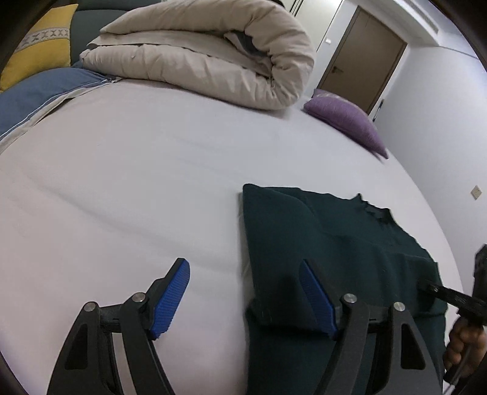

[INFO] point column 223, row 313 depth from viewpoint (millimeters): 135
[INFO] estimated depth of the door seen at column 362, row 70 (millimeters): 1775
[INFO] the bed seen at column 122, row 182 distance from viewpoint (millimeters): 185
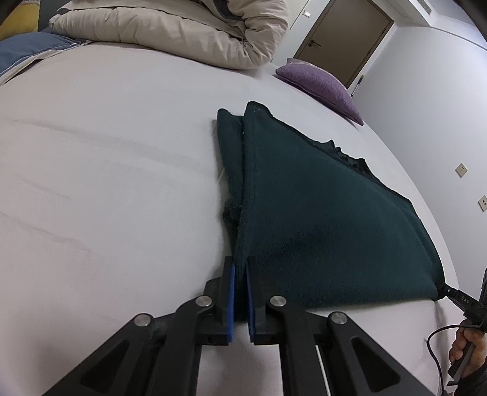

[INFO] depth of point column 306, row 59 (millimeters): 2311
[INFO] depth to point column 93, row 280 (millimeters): 83
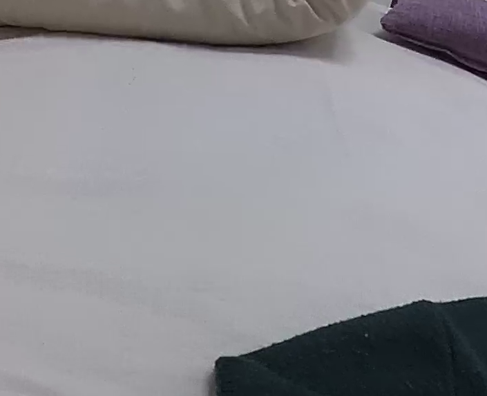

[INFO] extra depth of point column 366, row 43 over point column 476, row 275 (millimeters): 365
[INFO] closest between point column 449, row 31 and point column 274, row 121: point column 274, row 121
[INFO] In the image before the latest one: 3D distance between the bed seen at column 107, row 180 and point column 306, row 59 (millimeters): 3147
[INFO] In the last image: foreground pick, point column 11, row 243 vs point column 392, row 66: point column 11, row 243
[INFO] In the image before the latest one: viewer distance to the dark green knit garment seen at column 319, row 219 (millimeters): 175
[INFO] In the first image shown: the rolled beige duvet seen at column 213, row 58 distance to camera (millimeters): 409
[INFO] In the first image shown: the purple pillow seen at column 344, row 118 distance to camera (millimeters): 620
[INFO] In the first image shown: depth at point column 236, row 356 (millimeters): 113
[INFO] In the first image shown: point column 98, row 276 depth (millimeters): 115
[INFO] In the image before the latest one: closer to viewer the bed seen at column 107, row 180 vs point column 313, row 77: bed seen at column 107, row 180
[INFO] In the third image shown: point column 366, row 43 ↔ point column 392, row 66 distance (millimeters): 95
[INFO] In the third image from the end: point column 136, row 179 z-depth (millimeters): 196
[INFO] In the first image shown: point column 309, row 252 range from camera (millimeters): 170
